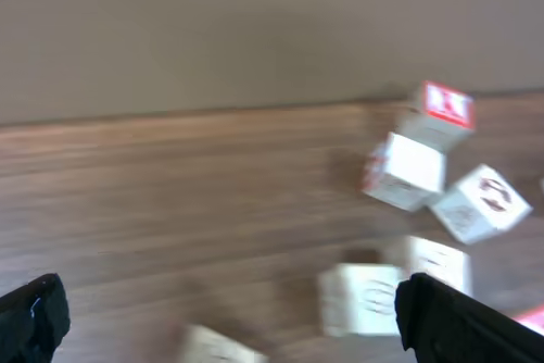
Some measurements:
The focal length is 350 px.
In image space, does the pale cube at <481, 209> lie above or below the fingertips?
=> Above
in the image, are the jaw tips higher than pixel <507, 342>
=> Yes
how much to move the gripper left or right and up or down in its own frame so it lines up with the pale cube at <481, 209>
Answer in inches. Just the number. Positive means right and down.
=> +5.6, +1.5
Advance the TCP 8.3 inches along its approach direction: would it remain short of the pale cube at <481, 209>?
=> No
